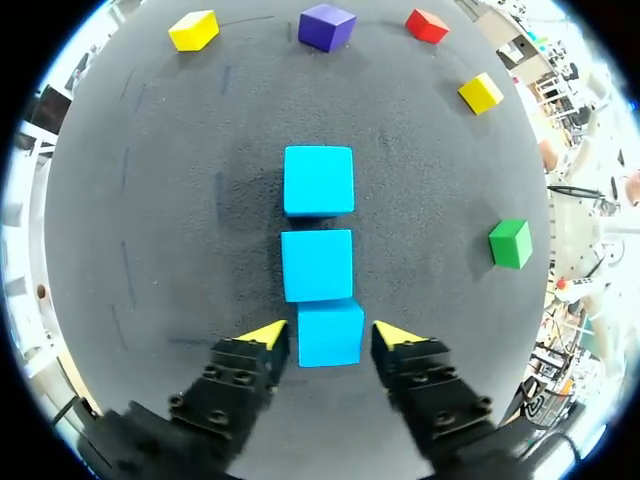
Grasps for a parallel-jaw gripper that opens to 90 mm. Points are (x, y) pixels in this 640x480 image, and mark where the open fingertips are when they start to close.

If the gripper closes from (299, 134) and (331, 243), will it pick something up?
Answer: No

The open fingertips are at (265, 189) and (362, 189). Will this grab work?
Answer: Yes

